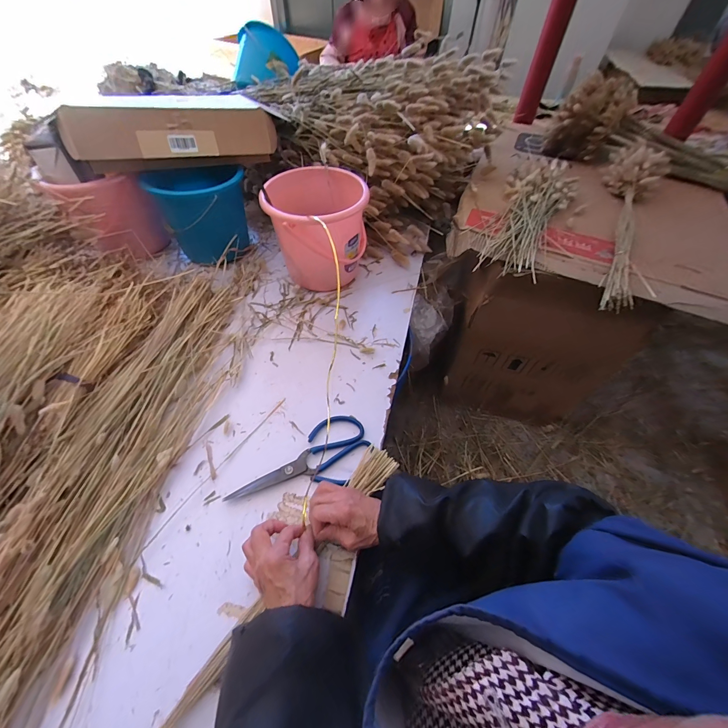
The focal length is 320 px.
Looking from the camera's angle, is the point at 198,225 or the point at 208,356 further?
the point at 198,225

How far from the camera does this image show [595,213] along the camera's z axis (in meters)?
0.81

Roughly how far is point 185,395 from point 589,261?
783mm

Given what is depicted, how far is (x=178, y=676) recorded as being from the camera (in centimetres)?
35.7

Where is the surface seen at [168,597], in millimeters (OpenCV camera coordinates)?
(-245, 292, 397)

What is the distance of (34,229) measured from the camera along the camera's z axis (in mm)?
575

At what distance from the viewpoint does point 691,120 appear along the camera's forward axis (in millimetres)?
752

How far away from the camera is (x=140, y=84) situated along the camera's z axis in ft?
3.19

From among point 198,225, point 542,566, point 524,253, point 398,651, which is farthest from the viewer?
point 198,225

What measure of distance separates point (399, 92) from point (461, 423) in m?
0.90

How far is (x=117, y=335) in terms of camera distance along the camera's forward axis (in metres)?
0.59

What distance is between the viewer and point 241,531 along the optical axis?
44.2cm

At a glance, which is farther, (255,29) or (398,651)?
(255,29)

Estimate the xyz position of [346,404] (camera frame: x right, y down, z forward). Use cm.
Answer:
(-3.1, 7.1, 56.2)

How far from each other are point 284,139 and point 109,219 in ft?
1.48

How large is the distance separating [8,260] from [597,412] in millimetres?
1460

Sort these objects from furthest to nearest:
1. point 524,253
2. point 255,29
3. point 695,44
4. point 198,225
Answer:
point 695,44 → point 255,29 → point 198,225 → point 524,253

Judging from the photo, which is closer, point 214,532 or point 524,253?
point 214,532

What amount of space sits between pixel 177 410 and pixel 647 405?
1298mm

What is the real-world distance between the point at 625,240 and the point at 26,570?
1.03 meters

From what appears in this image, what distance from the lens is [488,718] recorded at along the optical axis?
165 millimetres

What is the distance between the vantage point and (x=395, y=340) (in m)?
0.65

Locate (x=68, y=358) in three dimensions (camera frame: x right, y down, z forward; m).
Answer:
(-0.488, -0.008, 0.525)
